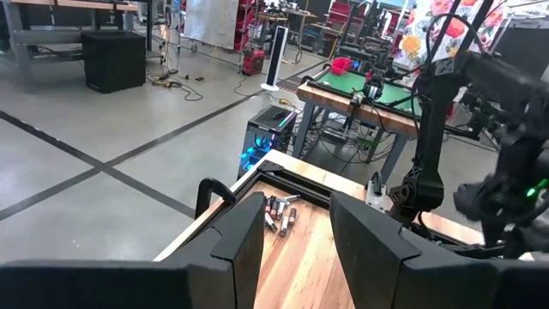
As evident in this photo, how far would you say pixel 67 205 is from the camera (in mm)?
1598

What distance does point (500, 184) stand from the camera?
41.7 cm

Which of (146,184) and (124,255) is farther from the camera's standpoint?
(146,184)

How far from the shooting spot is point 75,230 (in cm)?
147.1

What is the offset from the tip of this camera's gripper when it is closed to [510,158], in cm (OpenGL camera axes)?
(33.3, 1.7, -29.3)

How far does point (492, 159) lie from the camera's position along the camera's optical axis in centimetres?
369.6

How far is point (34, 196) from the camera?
5.248 feet

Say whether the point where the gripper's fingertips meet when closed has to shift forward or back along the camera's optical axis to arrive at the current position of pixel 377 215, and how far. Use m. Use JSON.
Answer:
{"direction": "back", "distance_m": 0.026}

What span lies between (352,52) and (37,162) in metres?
2.591

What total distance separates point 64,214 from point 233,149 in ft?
4.428

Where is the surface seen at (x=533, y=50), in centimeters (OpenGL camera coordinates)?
(314.6, 129.9, -336.0)

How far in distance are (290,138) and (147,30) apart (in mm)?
3313

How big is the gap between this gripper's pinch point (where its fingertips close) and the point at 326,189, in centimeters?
65.2

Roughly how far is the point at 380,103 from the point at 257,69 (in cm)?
359.9

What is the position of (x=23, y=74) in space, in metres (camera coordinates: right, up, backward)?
(-2.413, 0.788, -2.627)

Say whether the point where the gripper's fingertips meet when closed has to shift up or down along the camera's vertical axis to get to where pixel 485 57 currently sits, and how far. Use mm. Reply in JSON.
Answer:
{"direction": "up", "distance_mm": 200}

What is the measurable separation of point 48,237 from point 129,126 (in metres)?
1.327

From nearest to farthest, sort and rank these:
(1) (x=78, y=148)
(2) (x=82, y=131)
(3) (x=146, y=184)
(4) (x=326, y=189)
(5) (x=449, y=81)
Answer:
(5) (x=449, y=81) → (4) (x=326, y=189) → (3) (x=146, y=184) → (1) (x=78, y=148) → (2) (x=82, y=131)

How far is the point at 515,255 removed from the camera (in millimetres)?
438

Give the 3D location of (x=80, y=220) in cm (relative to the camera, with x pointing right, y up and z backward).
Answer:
(-109.1, -35.3, -153.2)

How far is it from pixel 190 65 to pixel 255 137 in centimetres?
325.4

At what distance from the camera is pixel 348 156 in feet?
8.768

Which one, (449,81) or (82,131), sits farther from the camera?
(82,131)

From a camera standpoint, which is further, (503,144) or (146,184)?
(146,184)

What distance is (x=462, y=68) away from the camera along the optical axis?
1.784 ft

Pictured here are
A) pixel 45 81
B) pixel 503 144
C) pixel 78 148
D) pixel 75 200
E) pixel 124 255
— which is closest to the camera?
pixel 503 144

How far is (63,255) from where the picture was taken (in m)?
1.335
